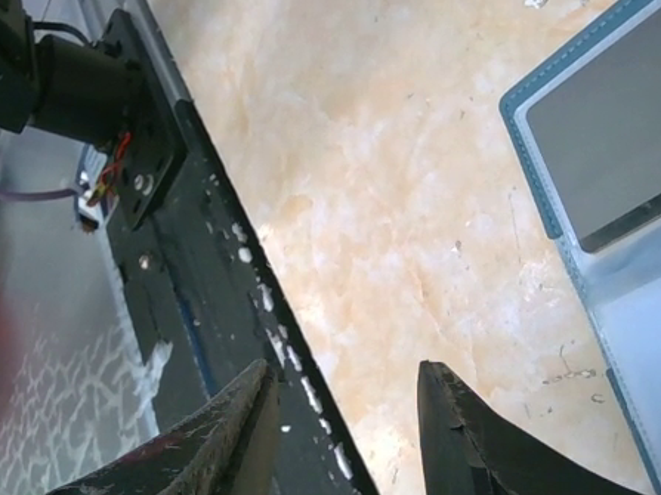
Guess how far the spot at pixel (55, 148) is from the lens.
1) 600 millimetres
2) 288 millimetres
1
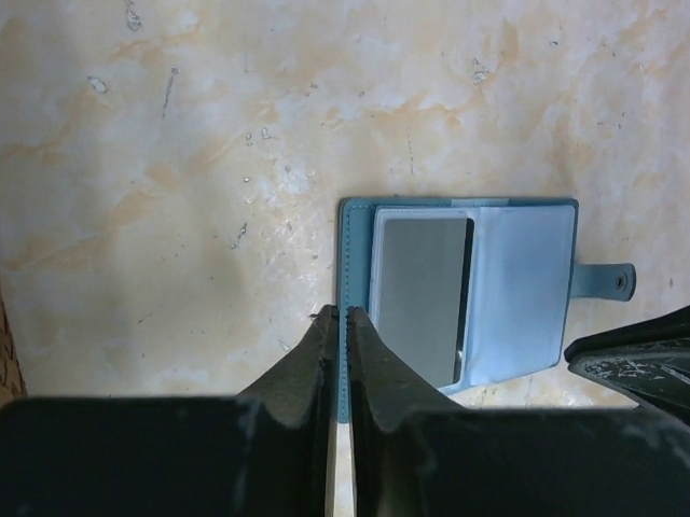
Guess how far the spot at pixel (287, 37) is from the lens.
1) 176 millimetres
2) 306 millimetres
1
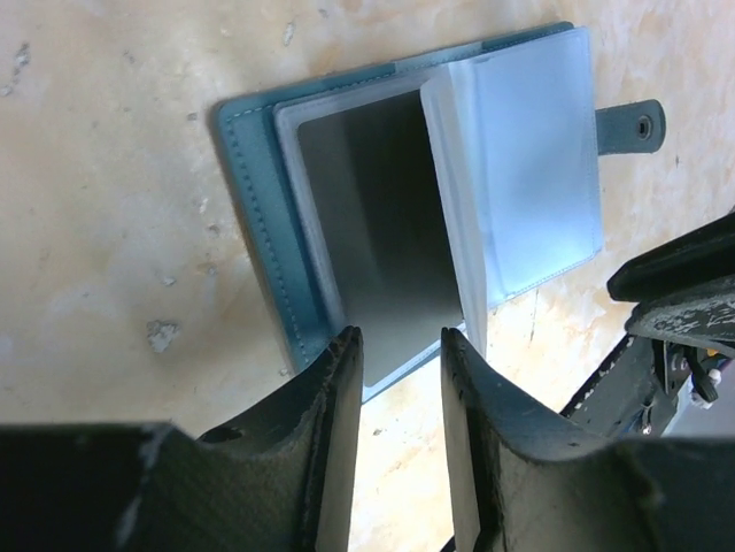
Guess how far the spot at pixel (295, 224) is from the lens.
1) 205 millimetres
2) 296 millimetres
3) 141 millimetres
3
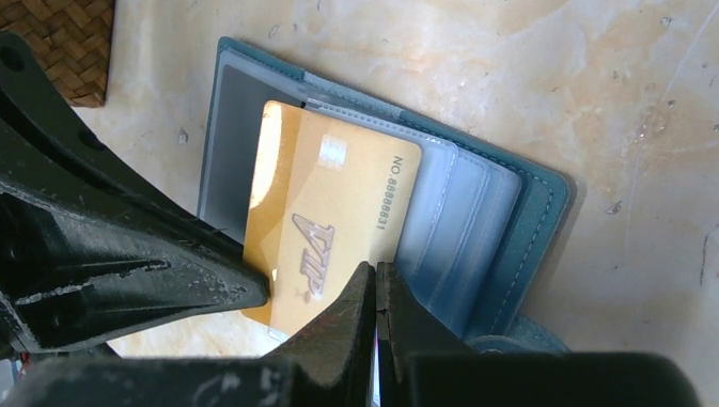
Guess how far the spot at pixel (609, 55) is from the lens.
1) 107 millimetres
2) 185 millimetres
1
